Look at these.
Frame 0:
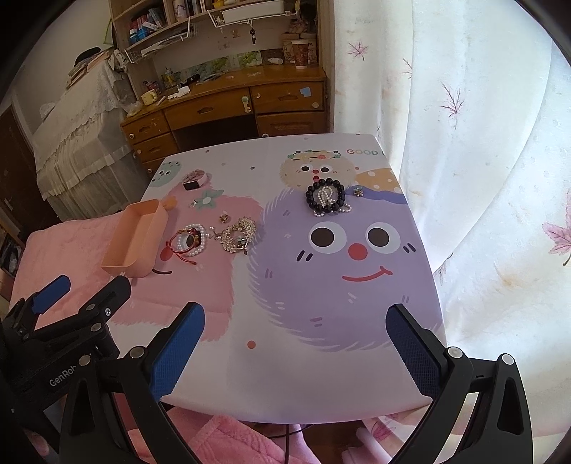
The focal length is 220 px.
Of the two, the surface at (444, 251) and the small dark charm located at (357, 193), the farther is the small dark charm located at (357, 193).
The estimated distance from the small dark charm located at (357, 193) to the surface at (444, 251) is 219mm.
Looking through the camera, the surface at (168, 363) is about 66mm away.
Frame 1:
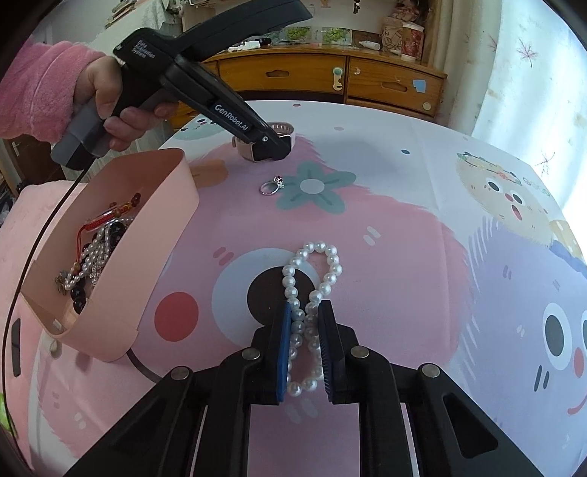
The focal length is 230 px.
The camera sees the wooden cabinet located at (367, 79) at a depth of 661mm.
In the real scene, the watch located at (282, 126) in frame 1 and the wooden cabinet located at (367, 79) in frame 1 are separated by 671mm, point to point.
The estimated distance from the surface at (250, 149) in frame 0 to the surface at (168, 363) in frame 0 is 599mm.
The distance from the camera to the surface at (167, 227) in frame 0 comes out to 437mm.
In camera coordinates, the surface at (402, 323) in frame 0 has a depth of 89mm.
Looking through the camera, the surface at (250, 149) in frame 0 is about 571mm away.
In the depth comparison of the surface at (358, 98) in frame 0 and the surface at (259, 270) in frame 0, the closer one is the surface at (259, 270) in frame 0.
